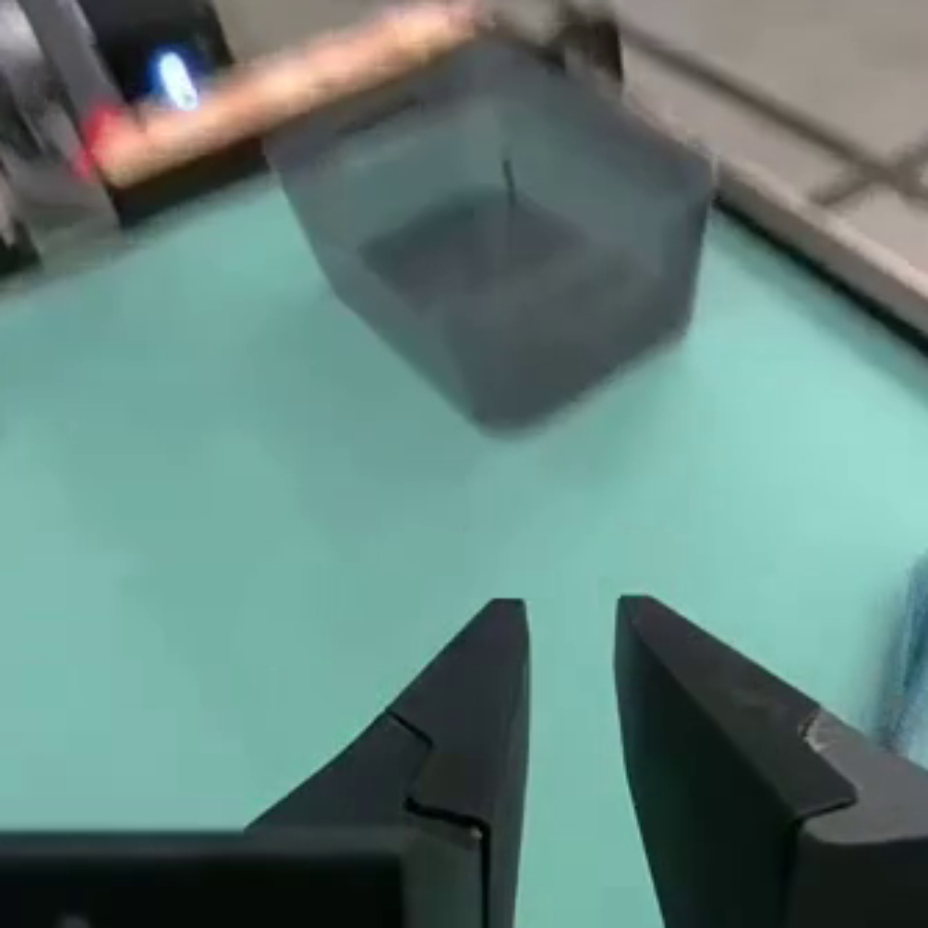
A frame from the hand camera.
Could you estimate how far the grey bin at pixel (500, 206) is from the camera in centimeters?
51.6 centimetres
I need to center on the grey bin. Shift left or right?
left
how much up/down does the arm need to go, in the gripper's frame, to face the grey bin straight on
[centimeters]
up: 2.9 centimetres
